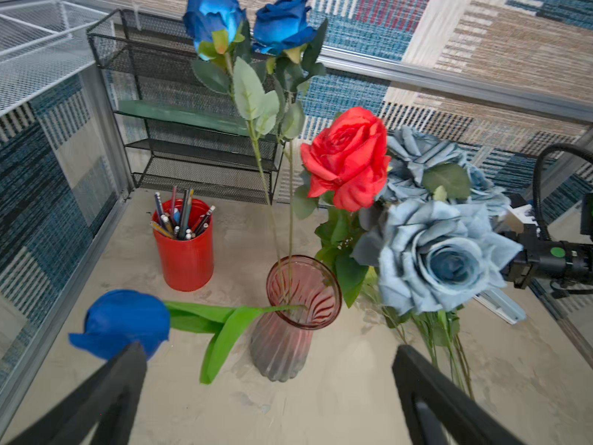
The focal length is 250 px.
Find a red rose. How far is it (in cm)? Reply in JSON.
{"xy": [346, 161], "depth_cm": 22.4}
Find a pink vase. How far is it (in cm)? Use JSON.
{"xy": [282, 336], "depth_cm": 33.5}
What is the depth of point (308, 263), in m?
0.354
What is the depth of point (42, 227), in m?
0.453
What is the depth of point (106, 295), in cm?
12.4
